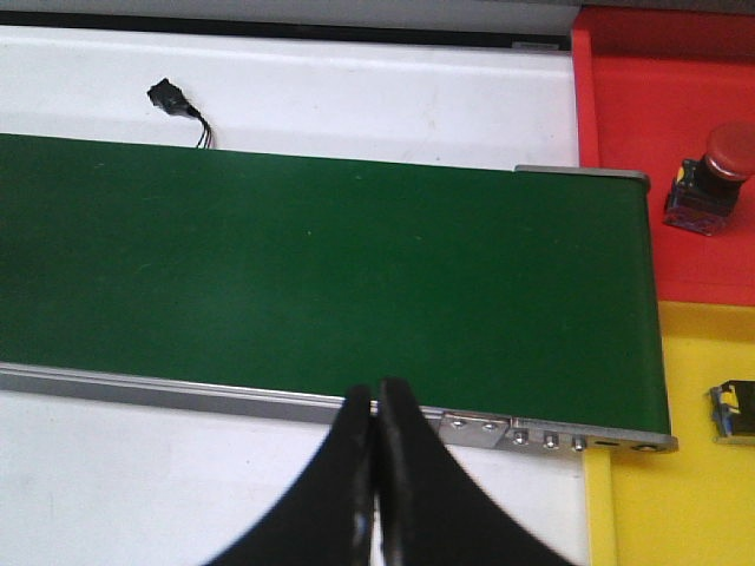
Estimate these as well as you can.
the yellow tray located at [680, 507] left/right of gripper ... right
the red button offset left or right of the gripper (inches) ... right 8
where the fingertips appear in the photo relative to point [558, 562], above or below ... above
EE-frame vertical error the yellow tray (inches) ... down 7
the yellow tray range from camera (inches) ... 13
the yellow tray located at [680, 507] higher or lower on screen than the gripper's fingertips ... lower
